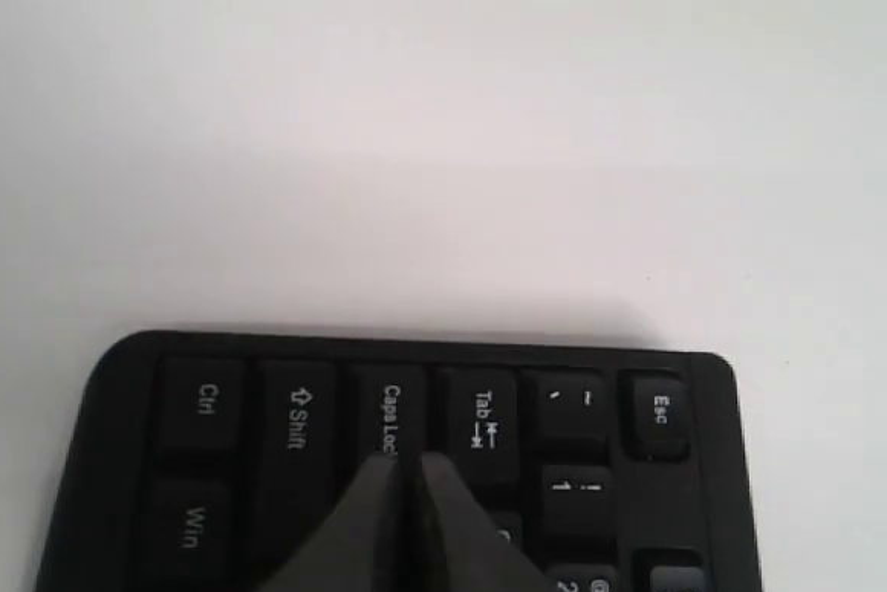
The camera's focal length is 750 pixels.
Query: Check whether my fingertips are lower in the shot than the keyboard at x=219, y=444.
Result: yes
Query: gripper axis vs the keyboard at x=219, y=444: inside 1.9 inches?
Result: yes
